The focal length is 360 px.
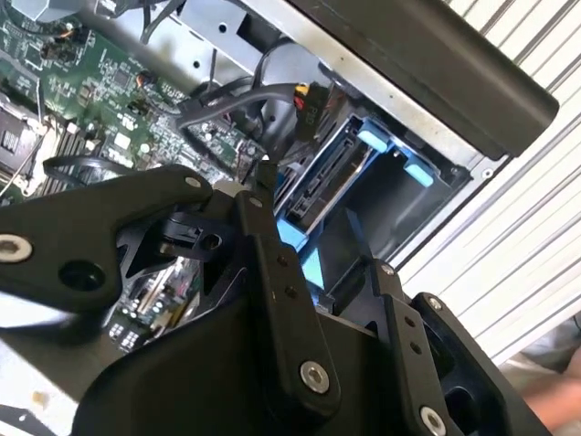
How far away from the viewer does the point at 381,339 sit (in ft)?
0.30

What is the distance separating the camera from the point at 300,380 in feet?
0.20

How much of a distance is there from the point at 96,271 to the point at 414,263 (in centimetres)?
37.4

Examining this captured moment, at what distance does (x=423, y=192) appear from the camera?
22.8 cm

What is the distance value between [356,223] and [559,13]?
0.28 metres

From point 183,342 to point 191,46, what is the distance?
309 mm

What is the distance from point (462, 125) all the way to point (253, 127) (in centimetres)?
20.6

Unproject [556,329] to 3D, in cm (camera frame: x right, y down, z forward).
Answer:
(44.9, 18.8, 60.4)

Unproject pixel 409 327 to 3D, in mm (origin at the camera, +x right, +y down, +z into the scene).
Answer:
(30, 28, 92)

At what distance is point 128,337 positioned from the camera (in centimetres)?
43.1

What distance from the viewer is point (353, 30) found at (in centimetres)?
15.5

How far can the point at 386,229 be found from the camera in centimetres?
24.1

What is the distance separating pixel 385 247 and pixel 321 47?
5.00 inches

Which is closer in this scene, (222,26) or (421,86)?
(421,86)

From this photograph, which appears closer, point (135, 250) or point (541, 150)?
point (135, 250)

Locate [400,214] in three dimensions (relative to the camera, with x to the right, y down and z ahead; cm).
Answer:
(7.2, -0.2, 23.8)

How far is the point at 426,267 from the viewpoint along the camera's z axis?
39.6 centimetres

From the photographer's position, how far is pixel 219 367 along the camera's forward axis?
0.213 ft

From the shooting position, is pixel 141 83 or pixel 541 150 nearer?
pixel 141 83

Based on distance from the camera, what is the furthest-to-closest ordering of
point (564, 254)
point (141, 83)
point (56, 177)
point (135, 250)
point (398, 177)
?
point (564, 254) > point (141, 83) > point (398, 177) > point (56, 177) > point (135, 250)

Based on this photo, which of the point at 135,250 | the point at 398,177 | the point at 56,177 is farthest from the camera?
the point at 398,177

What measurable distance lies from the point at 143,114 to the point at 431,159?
26.0 cm

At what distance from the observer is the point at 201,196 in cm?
10.4
